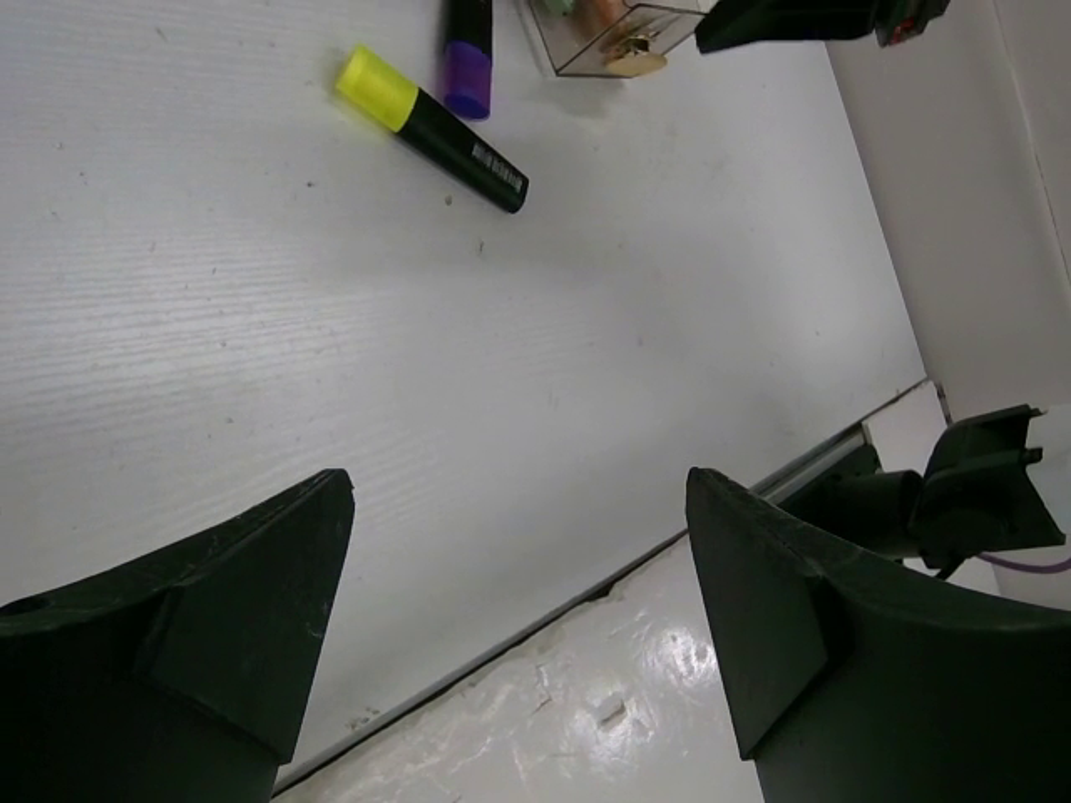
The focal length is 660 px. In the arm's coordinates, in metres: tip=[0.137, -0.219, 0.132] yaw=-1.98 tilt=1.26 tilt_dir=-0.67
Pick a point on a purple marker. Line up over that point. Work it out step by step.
Purple marker: pixel (466, 57)
Spot straight below the gripper: (306, 529)
Offset right in the image ≈ 0.050 m
Offset up in the image ≈ 0.235 m
Image right, in the arm's axes = (cos(yaw), sin(yaw)) = (cos(-1.98), sin(-1.98)) = (-0.398, -0.917)
Image up, in the arm's axes = (-sin(yaw), cos(yaw)) = (0.917, -0.398)
Move = offset right · image right + offset up · image up = 0.050 · (-0.398, -0.917) + 0.235 · (0.917, -0.398) = (0.196, -0.139) m
New position = tip + move = (0.137, -0.219) + (0.196, -0.139) = (0.333, -0.358) m
Length of the move = √(0.196² + (-0.139)²) = 0.240 m
Lined up to begin with (within 0.02 m)? 0.240 ≥ 0.02, so no
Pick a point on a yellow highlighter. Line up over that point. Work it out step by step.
Yellow highlighter: pixel (370, 82)
Spot straight below the gripper: (306, 529)
Offset right in the image ≈ 0.002 m
Offset up in the image ≈ 0.192 m
Image right, in the arm's axes = (cos(yaw), sin(yaw)) = (cos(-1.98), sin(-1.98)) = (-0.398, -0.917)
Image up, in the arm's axes = (-sin(yaw), cos(yaw)) = (0.917, -0.398)
Move = offset right · image right + offset up · image up = 0.002 · (-0.398, -0.917) + 0.192 · (0.917, -0.398) = (0.175, -0.078) m
New position = tip + move = (0.137, -0.219) + (0.175, -0.078) = (0.312, -0.297) m
Length of the move = √(0.175² + (-0.078)²) = 0.192 m
Lined up to begin with (within 0.02 m)? 0.192 ≥ 0.02, so no
